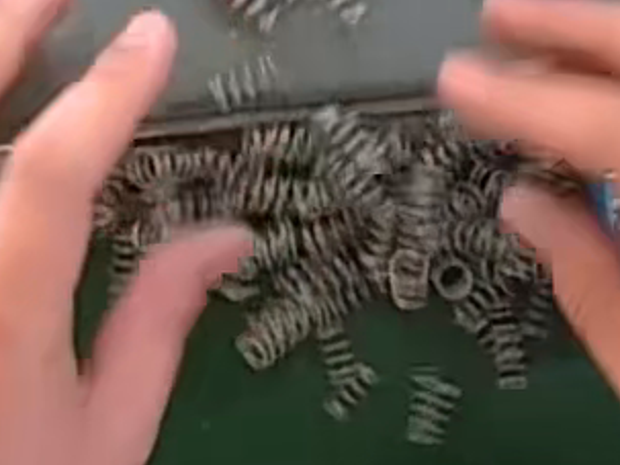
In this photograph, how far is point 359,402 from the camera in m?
0.352

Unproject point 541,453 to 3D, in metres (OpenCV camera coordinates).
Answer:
(0.070, 0.067, 0.356)

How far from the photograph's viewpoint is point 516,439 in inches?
14.01

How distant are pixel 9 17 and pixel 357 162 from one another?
0.092 metres

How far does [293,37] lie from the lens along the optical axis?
31.4cm

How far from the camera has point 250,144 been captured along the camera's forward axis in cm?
32.8

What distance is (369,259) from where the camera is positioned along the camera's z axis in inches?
13.33

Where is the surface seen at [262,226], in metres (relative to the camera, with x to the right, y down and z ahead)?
(-0.013, -0.002, 0.335)

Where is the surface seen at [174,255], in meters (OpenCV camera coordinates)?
(-0.032, 0.006, 0.293)

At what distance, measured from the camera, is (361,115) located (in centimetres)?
31.4

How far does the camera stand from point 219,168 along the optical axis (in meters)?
0.338

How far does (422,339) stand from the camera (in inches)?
13.75

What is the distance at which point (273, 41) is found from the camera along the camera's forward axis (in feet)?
1.030
